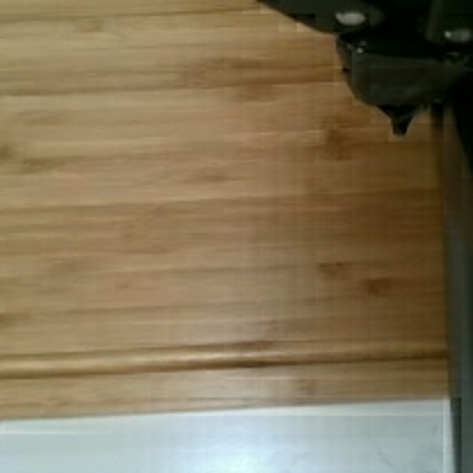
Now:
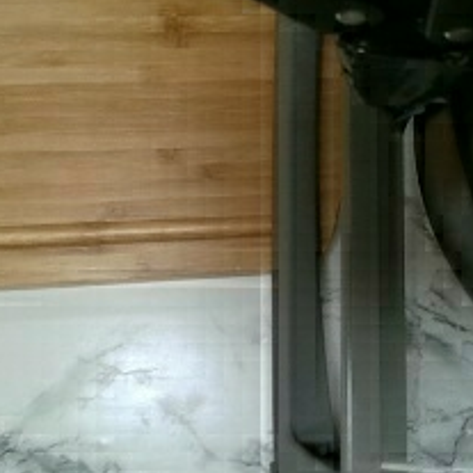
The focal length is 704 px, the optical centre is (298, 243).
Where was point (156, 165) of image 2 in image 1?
[319, 281]
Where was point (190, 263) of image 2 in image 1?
[357, 388]
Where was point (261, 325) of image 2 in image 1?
[433, 459]
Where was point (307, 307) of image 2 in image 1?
out of view
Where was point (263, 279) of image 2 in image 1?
[436, 406]
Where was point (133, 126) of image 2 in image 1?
[295, 241]
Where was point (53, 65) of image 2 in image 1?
[215, 180]
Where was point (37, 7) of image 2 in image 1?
[200, 125]
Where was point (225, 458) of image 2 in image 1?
out of view
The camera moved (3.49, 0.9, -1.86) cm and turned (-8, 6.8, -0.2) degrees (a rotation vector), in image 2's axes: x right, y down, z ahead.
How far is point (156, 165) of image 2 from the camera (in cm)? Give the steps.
In image 1: (319, 281)
Lens distortion: small
Without the rotation = (319, 281) rotated by (8, -6.8, 0.2) degrees = (235, 182)
Parallax in x = 235 - 156 = 79 px
Pixels from centre = 235 - 298 = -63 px
Depth = (focal length · move right - pixels from centre · move ahead) / parallax = (704 · 3.49 - (-63) · (-1.86)) / 79 = (2456.96 - 117.18) / 79 = 2339.78 / 79 = 29.6 cm
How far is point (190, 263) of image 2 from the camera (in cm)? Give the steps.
In image 1: (357, 388)
Lens distortion: small
Without the rotation = (357, 388) rotated by (8, -6.8, 0.2) degrees = (273, 287)
Parallax in x = 273 - 190 = 83 px
Pixels from centre = 273 - 298 = -25 px
Depth = (focal length · move right - pixels from centre · move ahead) / parallax = (704 · 3.49 - (-25) · (-1.86)) / 83 = (2456.96 - 46.5) / 83 = 2410.46 / 83 = 29.0 cm
